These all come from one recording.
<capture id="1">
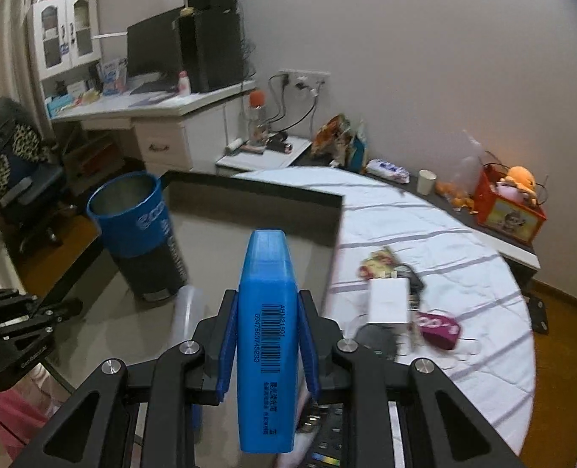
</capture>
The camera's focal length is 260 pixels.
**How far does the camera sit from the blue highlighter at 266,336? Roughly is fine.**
0.10 m

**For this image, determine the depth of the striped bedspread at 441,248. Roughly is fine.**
0.31 m

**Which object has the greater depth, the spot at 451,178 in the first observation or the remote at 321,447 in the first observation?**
the spot at 451,178 in the first observation

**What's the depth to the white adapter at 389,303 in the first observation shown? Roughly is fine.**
0.22 m

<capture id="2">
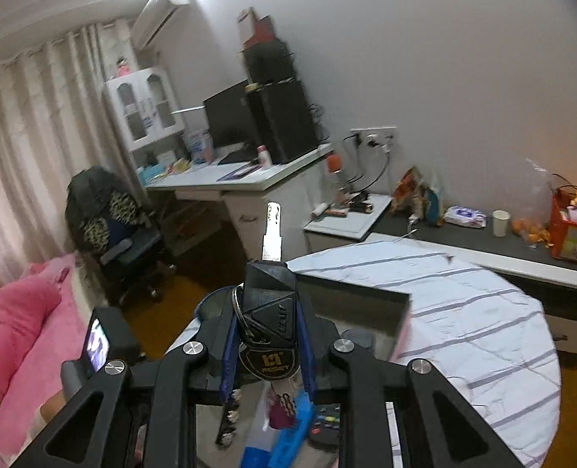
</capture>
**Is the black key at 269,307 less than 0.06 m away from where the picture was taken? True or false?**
false

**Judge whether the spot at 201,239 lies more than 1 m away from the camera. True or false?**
true

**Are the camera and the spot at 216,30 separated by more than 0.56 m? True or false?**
true

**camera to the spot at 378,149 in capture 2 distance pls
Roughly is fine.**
1.15 m

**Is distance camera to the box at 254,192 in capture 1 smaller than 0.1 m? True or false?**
false

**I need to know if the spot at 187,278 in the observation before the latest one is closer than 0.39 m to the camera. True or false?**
true

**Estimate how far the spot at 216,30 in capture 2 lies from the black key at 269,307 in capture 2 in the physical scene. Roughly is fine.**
1.91 m

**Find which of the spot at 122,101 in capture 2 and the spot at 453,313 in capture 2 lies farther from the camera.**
the spot at 122,101 in capture 2

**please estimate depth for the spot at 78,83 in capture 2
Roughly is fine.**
1.45 m

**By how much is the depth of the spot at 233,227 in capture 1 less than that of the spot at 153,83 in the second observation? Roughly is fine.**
1.50 m

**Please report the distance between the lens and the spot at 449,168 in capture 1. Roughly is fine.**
0.98 m

